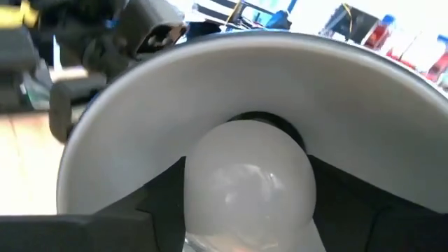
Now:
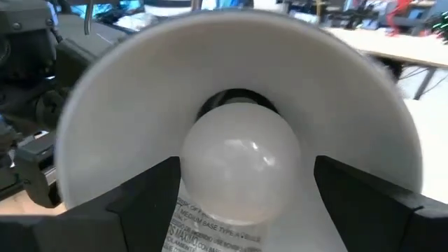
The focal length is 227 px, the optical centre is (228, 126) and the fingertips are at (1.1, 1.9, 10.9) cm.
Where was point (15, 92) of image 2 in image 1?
[75, 24]
